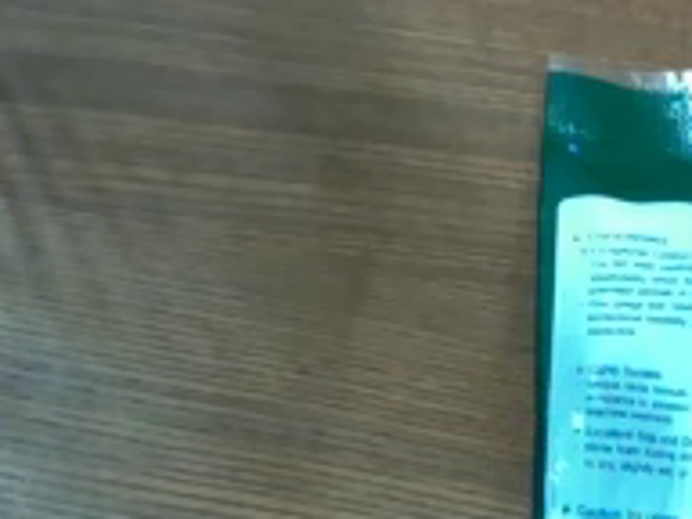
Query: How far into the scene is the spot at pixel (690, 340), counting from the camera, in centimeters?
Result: The spot at pixel (690, 340) sits about 27.3 centimeters away.
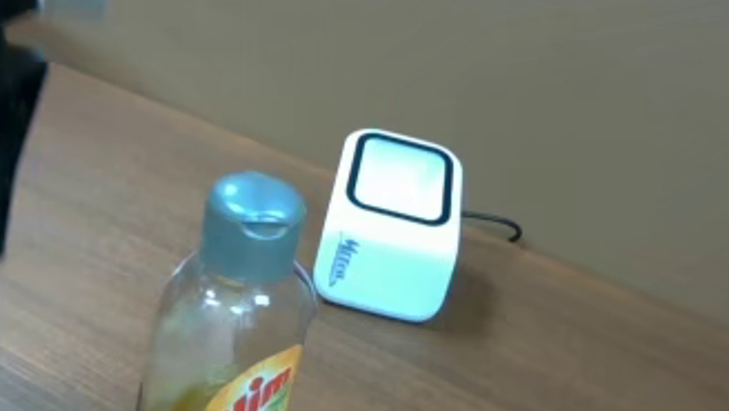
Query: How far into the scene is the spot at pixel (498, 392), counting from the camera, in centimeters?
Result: The spot at pixel (498, 392) sits about 43.7 centimeters away.
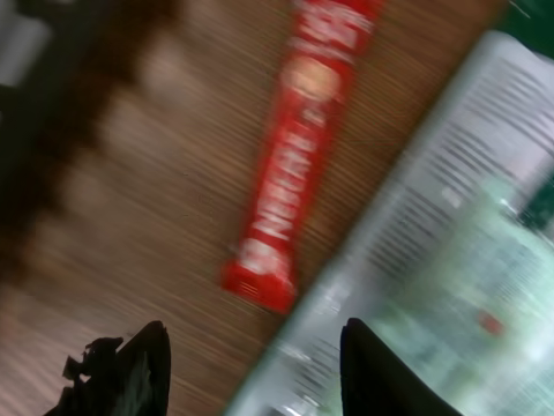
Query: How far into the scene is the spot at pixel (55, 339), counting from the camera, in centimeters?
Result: The spot at pixel (55, 339) sits about 18.4 centimeters away.
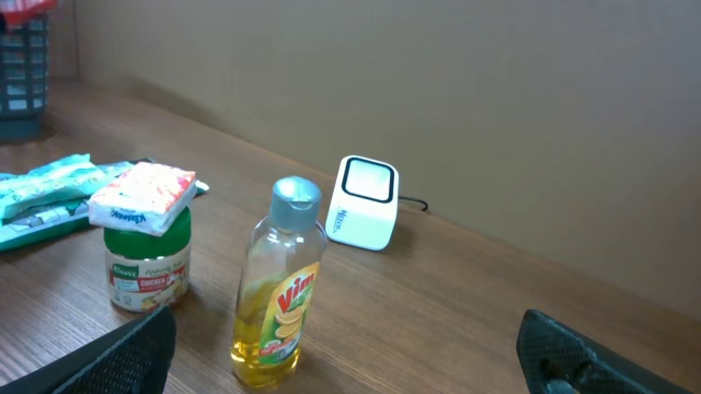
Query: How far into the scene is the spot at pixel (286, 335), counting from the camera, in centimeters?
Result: The spot at pixel (286, 335) sits about 25.7 centimeters away.
